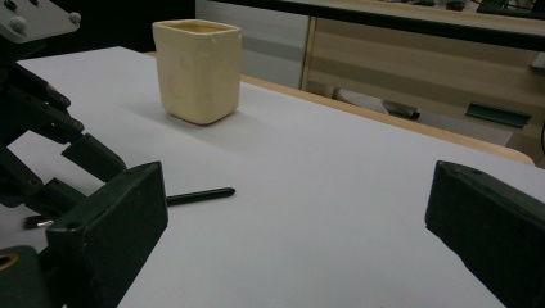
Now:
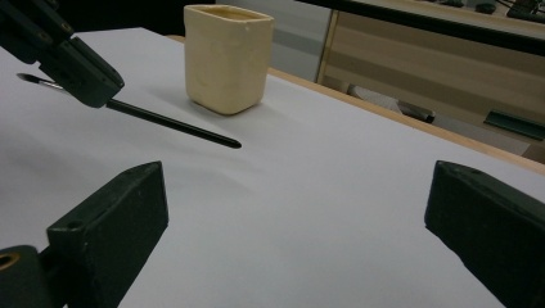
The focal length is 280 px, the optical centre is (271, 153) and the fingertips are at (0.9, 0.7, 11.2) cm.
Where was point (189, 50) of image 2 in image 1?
[161, 65]
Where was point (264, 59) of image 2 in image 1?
[234, 69]
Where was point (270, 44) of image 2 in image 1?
[243, 54]
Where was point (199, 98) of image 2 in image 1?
[175, 110]
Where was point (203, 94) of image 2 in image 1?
[178, 106]
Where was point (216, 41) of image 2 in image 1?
[185, 55]
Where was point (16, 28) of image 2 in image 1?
out of view
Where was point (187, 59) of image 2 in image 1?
[159, 74]
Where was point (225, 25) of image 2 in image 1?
[192, 38]
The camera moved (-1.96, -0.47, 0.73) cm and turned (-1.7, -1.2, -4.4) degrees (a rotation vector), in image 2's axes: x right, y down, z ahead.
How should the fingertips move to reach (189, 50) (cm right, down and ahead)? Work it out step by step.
In image 1: (161, 65)
Lens distortion: small
Corrected for the turn = (161, 65) rotated by (1.7, 1.2, 4.4) degrees = (174, 48)
Shift in x = 174 - 189 = -15 px
Pixels from centre = 174 - 271 = -97 px
Depth = (focal length * move right - pixels from centre * move ahead) / shift = (280 * (-1.96) - (-97) * 0.73) / (-15) = (-548.8 - (-70.81)) / (-15) = -477.99 / (-15) = 31.9 cm
Right of the camera = (x - centre x) * depth / focal length = (189 - 271) * 31.9 / 280 = -9.3 cm
Down from the camera = (y - centre y) * depth / focal length = (50 - 153) * 31.9 / 280 = -11.7 cm
From the fingertips = (right, down, depth) - fingertips = (-9.3, -11.7, 31.9) - (0.9, 0.7, 11.2) = (-10.2, -12.4, 20.7) cm
Would closing now pinch that exact spot? no
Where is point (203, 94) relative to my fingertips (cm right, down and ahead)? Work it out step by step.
In image 1: (178, 106)
Lens distortion: small
Corrected for the turn = (178, 106) rotated by (1.7, 1.2, 4.4) degrees = (188, 91)
Shift in x = 188 - 203 = -15 px
Pixels from centre = 188 - 271 = -83 px
Depth = (focal length * move right - pixels from centre * move ahead) / shift = (280 * (-1.96) - (-83) * 0.73) / (-15) = (-548.8 - (-60.59)) / (-15) = -488.21 / (-15) = 32.5 cm
Right of the camera = (x - centre x) * depth / focal length = (203 - 271) * 32.5 / 280 = -7.9 cm
Down from the camera = (y - centre y) * depth / focal length = (94 - 153) * 32.5 / 280 = -6.8 cm
From the fingertips = (right, down, depth) - fingertips = (-7.9, -6.8, 32.5) - (0.9, 0.7, 11.2) = (-8.8, -7.5, 21.3) cm
Would closing now pinch that exact spot? no
